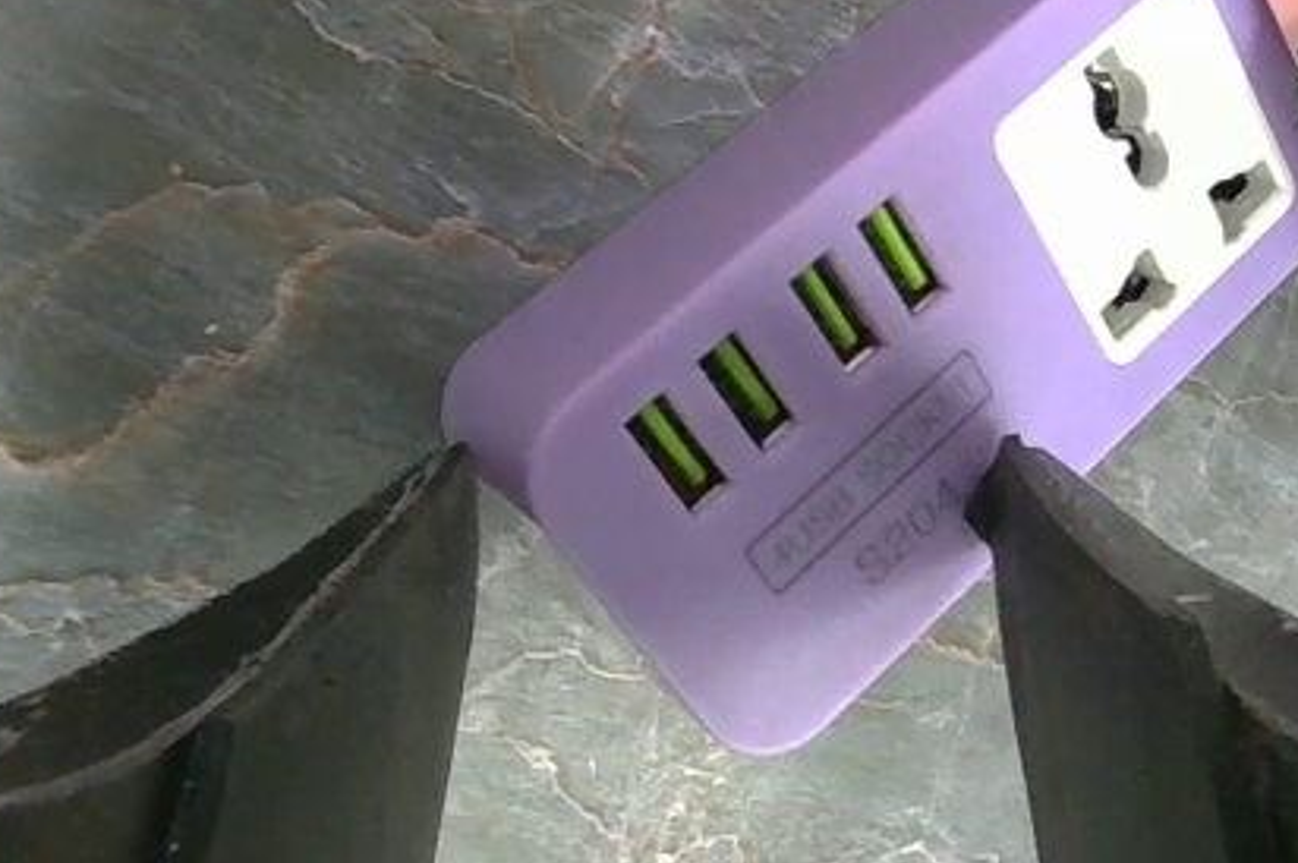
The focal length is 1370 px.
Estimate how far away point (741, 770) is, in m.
0.184
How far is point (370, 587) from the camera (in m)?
0.105
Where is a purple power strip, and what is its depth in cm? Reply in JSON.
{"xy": [776, 587], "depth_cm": 14.0}
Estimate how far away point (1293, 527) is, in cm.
22.9
